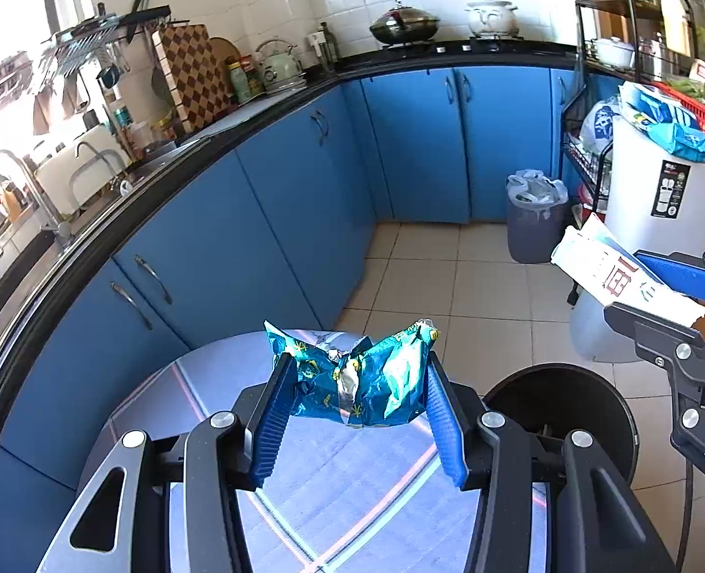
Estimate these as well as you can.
How far is the spot at pixel (199, 86) from me, looking through this camera? [inches] Answer in JSON. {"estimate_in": 34.0}
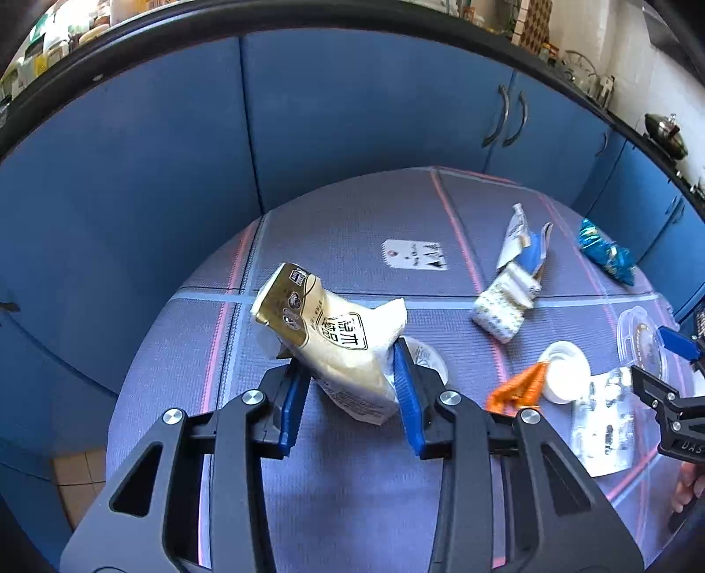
How far is the spot at pixel (419, 301) from me, looking through this camera? [inches] Answer in JSON. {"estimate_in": 6.4}
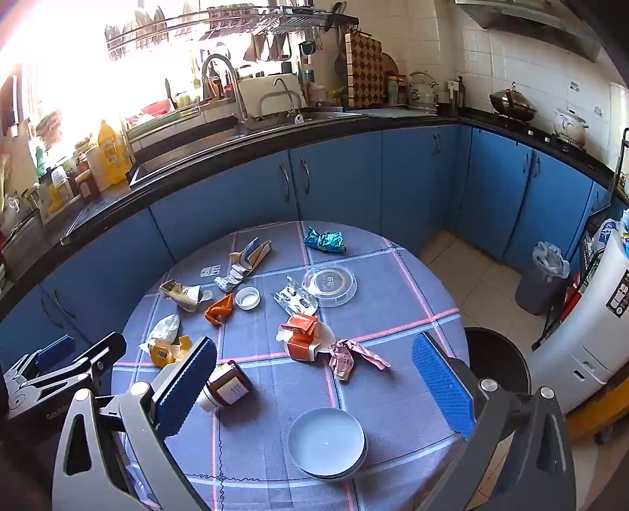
How far is the spot at pixel (133, 113) from me, looking through this camera? [inches] Answer in JSON. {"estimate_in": 22.8}
